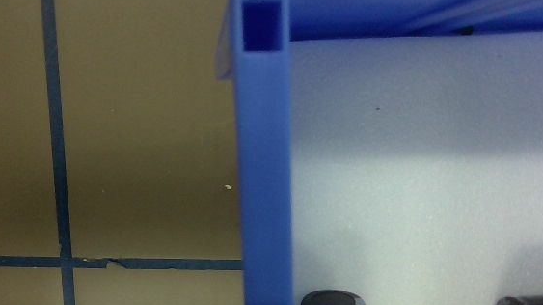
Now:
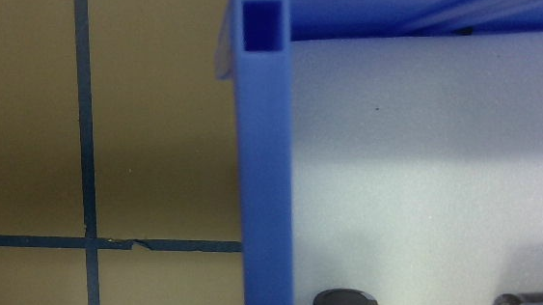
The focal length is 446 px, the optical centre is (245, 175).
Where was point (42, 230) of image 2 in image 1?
[18, 250]
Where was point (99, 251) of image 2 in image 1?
[75, 270]
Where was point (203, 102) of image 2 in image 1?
[174, 124]
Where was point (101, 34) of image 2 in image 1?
[71, 58]
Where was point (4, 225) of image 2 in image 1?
out of view
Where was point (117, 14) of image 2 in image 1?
[86, 39]
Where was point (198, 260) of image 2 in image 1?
[172, 277]
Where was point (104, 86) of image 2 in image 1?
[75, 109]
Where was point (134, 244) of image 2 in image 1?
[109, 263]
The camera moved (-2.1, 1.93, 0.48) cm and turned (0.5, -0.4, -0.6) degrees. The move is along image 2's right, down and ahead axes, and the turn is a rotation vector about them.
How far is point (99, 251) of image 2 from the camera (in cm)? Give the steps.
Match in image 1: (75, 270)
Lens distortion: small
Without the rotation = (75, 270) rotated by (-0.5, 0.4, 0.6) degrees = (77, 272)
Disparity in x = 77 - 99 = -22 px
Pixels from centre = 77 - 245 = -168 px
Depth = (focal length * move right - pixels from centre * move ahead) / disparity = (446 * (-2.1) - (-168) * 0.48) / (-22) = (-936.6 - (-80.64)) / (-22) = -855.96 / (-22) = 38.9 cm
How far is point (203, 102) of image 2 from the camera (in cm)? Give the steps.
Match in image 1: (174, 124)
Lens distortion: small
Without the rotation = (174, 124) rotated by (-0.5, 0.4, 0.6) degrees = (178, 127)
Disparity in x = 178 - 203 = -25 px
Pixels from centre = 178 - 245 = -67 px
Depth = (focal length * move right - pixels from centre * move ahead) / disparity = (446 * (-2.1) - (-67) * 0.48) / (-25) = (-936.6 - (-32.16)) / (-25) = -904.44 / (-25) = 36.2 cm
